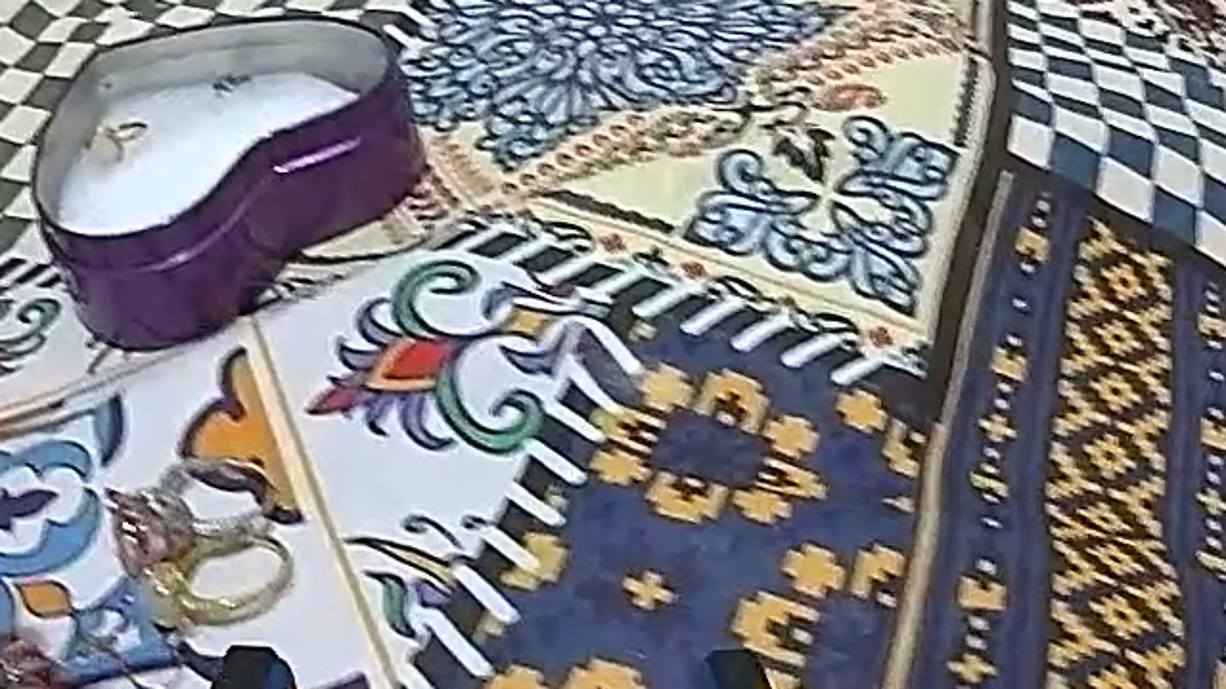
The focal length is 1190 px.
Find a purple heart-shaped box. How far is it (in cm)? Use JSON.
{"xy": [317, 178], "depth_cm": 28.3}
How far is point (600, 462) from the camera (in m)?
0.201
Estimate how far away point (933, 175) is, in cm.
24.9
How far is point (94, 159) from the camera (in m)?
0.298
